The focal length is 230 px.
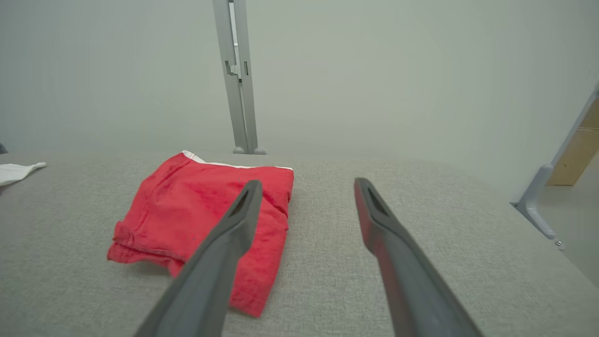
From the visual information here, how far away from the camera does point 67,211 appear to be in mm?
296

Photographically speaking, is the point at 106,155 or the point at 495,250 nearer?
the point at 495,250

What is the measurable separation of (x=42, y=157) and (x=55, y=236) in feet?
1.033

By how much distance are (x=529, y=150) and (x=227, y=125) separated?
969 millimetres

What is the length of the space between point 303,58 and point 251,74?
0.151 m

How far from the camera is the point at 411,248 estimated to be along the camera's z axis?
70mm

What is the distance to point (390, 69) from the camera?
622 millimetres

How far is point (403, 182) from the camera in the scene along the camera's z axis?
0.380 metres

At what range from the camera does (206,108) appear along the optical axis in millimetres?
714

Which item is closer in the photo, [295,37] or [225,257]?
[225,257]

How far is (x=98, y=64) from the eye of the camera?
66.4 cm

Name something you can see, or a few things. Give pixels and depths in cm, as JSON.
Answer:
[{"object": "red folded garment", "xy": [187, 211], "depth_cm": 24.1}]

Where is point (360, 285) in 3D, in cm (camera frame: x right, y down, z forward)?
(6.0, 11.3, 22.3)

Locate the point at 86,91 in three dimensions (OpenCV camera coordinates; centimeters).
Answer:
(-67.3, -24.6, 70.9)

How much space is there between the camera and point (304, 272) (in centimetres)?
23.2

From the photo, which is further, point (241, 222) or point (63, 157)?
point (63, 157)

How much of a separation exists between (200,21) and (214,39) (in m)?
0.052

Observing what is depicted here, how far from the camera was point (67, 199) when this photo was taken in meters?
0.318
